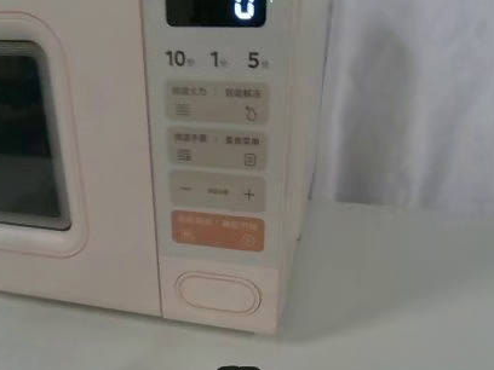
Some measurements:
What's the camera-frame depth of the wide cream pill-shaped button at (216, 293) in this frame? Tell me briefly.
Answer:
Somewhere near 31.5 cm.
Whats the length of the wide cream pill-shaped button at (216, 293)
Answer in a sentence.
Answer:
It comes to about 5.7 cm.
